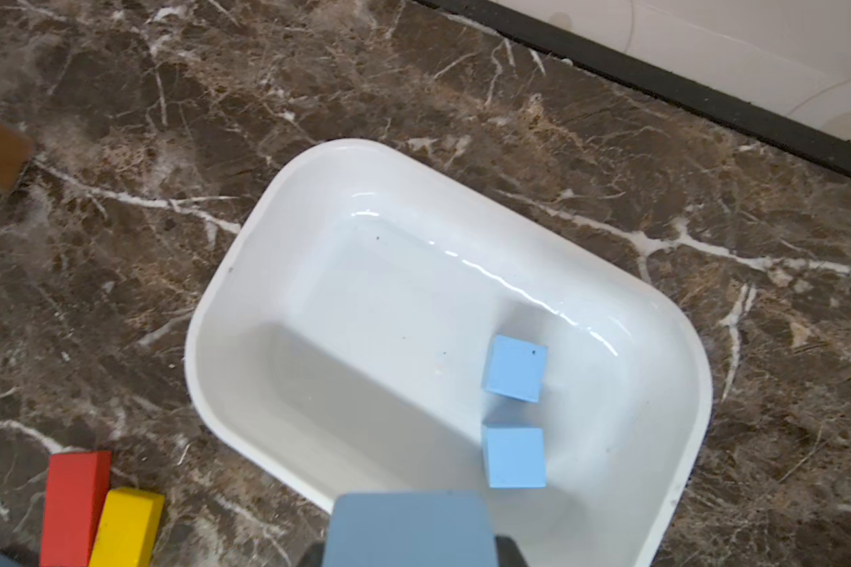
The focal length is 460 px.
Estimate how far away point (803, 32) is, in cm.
28.1
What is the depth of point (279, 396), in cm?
28.0
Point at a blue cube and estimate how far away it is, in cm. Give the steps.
Pixel: (514, 445)
Edges: (484, 456), (544, 456)
Size in the image = 544 - 484 = 60 px
Physical size: about 3.2 cm
Distance from the camera = focal length * physical size / size in the image = 460 * 3.2 / 60 = 24.5 cm
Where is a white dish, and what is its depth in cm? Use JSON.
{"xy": [378, 269], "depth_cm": 29.7}
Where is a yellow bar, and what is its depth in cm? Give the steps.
Pixel: (128, 521)
Edges: (95, 543), (150, 557)
Size in the image = sqrt((150 - 95)^2 + (557 - 543)^2) = 57 px
Physical size: about 3.3 cm
Distance from the camera = focal length * physical size / size in the image = 460 * 3.3 / 57 = 26.6 cm
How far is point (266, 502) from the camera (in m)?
0.279
